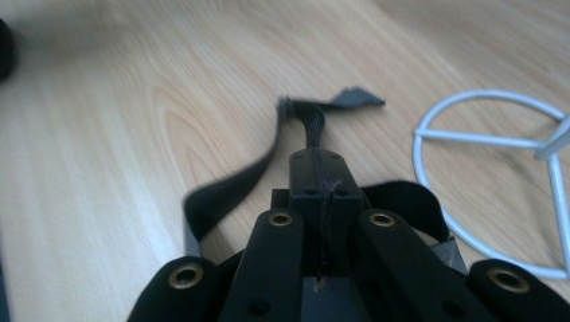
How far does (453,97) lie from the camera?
225mm

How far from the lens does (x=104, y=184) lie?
20.0cm

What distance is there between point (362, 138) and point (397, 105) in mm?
44

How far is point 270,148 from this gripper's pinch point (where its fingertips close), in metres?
0.100

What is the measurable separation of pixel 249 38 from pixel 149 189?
159 mm

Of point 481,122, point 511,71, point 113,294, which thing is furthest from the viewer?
point 511,71

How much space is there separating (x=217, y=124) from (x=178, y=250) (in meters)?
0.094

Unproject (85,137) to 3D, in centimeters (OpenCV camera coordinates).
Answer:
(-14.9, -1.7, 21.8)

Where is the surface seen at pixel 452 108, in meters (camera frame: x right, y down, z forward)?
(0.129, -0.041, 0.224)

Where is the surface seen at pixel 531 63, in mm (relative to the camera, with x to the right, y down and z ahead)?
(209, -82, 246)

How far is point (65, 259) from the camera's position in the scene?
17.7cm

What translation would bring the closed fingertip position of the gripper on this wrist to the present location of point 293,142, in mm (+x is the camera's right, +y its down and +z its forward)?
(-2, -19, 100)

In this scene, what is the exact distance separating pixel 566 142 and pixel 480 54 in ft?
0.431

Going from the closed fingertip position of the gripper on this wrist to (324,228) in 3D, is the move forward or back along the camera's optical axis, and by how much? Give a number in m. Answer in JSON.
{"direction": "back", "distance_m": 0.030}

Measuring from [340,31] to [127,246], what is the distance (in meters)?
0.243

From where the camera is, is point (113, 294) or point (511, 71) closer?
point (113, 294)

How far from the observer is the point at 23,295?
16.8 centimetres

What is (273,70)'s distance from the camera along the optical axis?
0.806 feet

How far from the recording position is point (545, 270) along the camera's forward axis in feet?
0.537

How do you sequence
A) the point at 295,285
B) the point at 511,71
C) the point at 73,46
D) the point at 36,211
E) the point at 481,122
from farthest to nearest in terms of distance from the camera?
1. the point at 73,46
2. the point at 511,71
3. the point at 481,122
4. the point at 36,211
5. the point at 295,285

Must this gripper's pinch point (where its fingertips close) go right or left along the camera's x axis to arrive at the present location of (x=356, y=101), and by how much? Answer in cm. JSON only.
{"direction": "right", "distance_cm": 4.7}

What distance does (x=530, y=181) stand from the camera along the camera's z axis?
0.195 meters

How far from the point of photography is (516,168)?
0.656 ft

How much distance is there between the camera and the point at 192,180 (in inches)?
7.87

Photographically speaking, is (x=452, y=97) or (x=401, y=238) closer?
(x=401, y=238)

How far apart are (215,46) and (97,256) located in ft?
0.620

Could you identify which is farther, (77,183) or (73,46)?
(73,46)
